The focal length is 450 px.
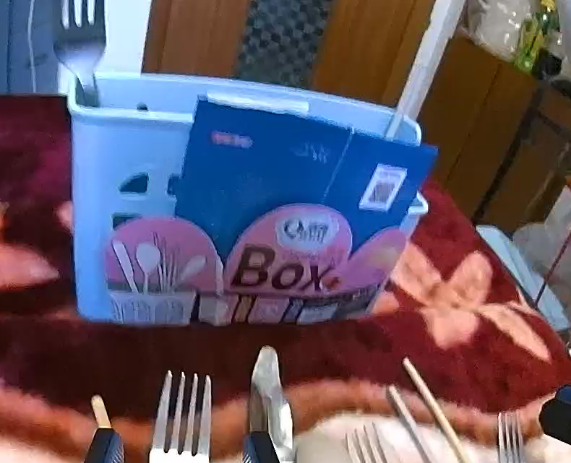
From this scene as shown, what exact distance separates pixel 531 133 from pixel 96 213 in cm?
60.5

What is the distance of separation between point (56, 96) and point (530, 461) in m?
0.525

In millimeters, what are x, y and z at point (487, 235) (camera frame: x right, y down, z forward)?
(298, -8, 611)

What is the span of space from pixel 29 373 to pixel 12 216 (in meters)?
0.125

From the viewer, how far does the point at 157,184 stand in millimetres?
175

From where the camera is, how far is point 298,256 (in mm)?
213

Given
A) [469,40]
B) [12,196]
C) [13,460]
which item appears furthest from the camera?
[469,40]

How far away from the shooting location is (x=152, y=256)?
0.617 ft

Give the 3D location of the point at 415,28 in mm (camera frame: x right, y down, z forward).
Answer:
(463, -694, 1360)

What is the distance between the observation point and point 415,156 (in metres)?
0.209

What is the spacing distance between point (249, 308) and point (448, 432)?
129mm

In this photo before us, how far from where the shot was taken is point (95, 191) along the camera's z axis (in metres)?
0.171

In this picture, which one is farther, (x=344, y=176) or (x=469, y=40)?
(x=469, y=40)

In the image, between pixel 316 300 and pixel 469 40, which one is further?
pixel 469 40

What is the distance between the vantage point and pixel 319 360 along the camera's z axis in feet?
0.752

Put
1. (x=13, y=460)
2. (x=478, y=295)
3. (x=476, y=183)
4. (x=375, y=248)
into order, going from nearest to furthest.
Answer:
(x=13, y=460) → (x=375, y=248) → (x=478, y=295) → (x=476, y=183)

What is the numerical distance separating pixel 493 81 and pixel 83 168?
3.618 feet

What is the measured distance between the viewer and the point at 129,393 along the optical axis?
175 millimetres

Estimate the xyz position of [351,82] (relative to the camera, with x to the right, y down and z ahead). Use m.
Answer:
(0.240, -0.511, 1.465)

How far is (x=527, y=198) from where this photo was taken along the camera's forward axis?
74.7 cm

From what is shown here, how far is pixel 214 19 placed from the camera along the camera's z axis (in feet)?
4.290

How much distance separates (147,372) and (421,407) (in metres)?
0.149
